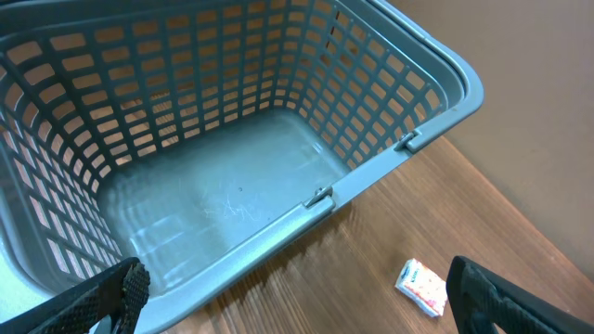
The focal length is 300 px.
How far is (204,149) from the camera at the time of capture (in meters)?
0.492

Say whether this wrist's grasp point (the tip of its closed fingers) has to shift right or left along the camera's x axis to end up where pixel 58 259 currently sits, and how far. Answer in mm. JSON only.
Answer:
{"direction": "left", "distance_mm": 147}

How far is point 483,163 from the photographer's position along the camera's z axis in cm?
66.7

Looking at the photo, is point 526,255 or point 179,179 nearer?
point 179,179

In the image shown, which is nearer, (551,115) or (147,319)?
(147,319)

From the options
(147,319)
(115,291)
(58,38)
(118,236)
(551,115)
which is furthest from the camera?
(551,115)

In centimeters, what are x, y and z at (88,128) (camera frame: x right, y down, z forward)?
(-25.1, -4.7, 35.8)

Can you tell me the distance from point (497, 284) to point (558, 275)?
668 mm

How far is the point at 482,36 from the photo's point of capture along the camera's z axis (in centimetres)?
57.6

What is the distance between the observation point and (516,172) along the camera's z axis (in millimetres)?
618

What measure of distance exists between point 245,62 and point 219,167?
0.167 m

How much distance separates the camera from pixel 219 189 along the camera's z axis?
464 millimetres

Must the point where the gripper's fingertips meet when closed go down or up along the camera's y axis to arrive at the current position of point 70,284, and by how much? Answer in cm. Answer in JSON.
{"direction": "down", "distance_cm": 3.5}

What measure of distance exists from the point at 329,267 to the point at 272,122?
0.901ft

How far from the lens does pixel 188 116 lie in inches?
17.85

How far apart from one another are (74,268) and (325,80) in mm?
411

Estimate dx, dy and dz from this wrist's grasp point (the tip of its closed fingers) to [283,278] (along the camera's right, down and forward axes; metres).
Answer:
(-0.020, 0.128, 0.343)

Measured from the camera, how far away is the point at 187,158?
47.7 cm

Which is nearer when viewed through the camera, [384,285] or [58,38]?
[58,38]

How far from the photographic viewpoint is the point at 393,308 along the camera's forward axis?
1.474 feet

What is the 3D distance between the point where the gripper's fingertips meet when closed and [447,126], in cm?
22.9

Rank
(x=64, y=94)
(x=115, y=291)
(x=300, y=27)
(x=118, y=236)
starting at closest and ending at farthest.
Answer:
(x=115, y=291), (x=64, y=94), (x=118, y=236), (x=300, y=27)

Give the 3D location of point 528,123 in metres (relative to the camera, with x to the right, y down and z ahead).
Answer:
(0.440, -0.084, 0.567)

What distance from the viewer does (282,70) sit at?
50.8 cm

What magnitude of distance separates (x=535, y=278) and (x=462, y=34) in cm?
48.3

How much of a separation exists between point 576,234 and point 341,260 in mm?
477

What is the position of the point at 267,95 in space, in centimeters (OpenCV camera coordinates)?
(-5.3, -13.0, 53.7)
